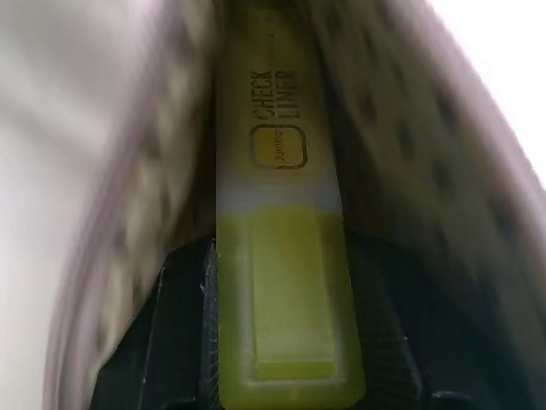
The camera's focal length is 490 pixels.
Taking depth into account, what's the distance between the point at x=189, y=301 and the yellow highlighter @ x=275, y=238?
2.0 cm
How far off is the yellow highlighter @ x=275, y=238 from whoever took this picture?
8.3 cm
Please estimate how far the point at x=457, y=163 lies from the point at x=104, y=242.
5.1 cm
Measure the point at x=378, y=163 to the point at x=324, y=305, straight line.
2.6 cm
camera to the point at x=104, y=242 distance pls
7.1 cm
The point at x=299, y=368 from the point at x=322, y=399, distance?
0.6 cm
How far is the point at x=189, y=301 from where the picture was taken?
6.9 cm
